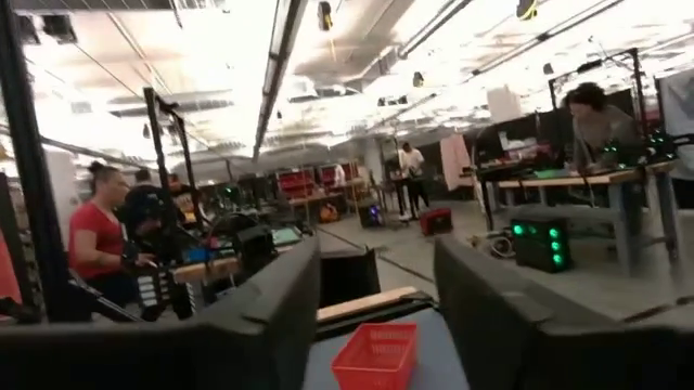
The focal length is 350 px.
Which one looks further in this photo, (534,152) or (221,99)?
(221,99)

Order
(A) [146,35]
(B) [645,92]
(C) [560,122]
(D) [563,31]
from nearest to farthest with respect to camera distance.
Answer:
(B) [645,92], (C) [560,122], (A) [146,35], (D) [563,31]

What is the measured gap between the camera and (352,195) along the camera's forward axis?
4798mm

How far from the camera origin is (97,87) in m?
3.843

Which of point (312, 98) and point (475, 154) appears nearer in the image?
point (475, 154)

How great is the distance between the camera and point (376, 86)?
477.8 centimetres

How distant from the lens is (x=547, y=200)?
256.5 cm

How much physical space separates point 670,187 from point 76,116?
207.47 inches

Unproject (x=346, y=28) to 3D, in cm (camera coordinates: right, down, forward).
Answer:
(1.2, -165.1, 353.0)

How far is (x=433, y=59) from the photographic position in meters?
4.299

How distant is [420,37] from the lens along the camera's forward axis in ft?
12.397

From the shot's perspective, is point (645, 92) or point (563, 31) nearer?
point (645, 92)

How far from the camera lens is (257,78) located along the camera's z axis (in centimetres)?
425.9

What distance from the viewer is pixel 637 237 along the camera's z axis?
2.217 meters

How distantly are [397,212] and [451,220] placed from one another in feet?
3.076

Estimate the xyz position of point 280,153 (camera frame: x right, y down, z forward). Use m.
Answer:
(-0.862, -0.547, 4.732)

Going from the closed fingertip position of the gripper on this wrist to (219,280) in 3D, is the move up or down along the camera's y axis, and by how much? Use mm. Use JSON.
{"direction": "down", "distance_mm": 124}

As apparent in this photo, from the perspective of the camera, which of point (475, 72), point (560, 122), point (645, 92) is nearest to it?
point (645, 92)

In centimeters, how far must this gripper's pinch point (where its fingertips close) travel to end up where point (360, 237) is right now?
428.7

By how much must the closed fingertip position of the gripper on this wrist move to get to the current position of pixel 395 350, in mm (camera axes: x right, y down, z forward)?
(80, 264, 533)

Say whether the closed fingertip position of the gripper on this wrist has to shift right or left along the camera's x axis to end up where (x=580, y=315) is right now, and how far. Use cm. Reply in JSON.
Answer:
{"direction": "right", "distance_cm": 3.0}

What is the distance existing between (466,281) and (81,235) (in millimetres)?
2215

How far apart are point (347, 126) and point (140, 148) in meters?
2.611

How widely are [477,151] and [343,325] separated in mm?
2736

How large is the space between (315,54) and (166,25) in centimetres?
152.6

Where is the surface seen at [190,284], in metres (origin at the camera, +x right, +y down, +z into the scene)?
(-0.762, 0.442, 1.742)

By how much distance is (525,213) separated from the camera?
2693 millimetres
